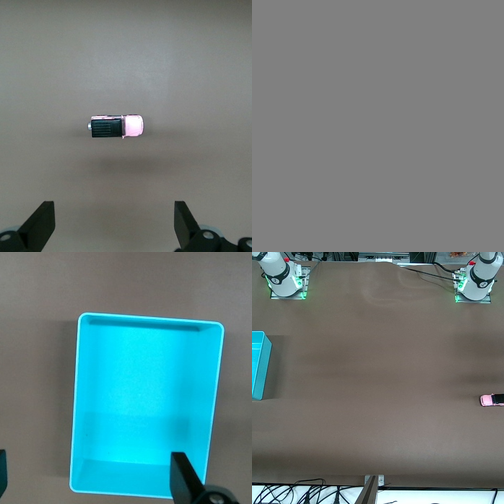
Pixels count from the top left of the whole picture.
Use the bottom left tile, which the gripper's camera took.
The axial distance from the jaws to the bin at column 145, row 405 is 40.5 cm.
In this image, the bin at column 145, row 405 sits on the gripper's right.
